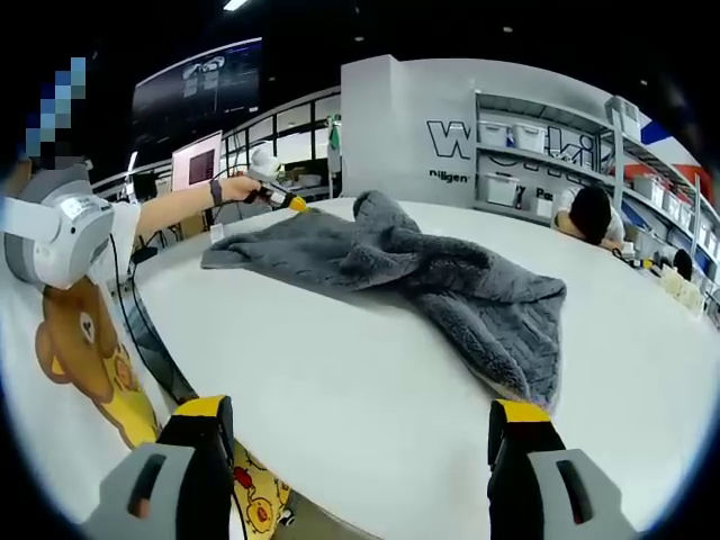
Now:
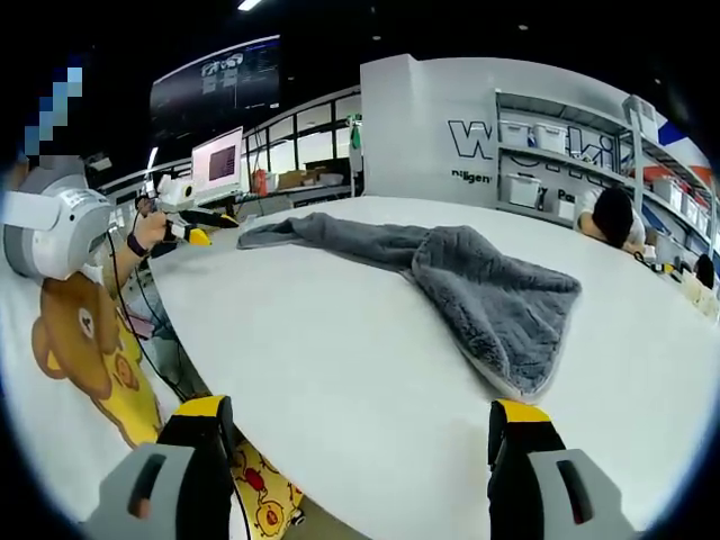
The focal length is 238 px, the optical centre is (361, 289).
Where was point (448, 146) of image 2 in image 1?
[426, 147]
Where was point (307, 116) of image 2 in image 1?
[287, 116]
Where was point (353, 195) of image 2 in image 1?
[331, 196]
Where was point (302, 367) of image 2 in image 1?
[282, 368]
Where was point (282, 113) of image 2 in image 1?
[263, 113]
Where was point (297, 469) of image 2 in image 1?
[282, 462]
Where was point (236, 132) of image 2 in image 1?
[216, 136]
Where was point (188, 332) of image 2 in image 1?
[173, 338]
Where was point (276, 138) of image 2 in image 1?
[255, 139]
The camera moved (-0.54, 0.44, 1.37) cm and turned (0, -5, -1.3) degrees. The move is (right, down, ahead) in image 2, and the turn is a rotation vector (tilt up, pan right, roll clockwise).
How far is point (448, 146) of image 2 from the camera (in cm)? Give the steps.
Match in image 1: (426, 147)
Lens distortion: too large to triangulate
Depth by eye ≈ 216.8 cm
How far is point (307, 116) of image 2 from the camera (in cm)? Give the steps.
Match in image 1: (287, 116)
Lens distortion: too large to triangulate
Depth by eye ≈ 351.9 cm
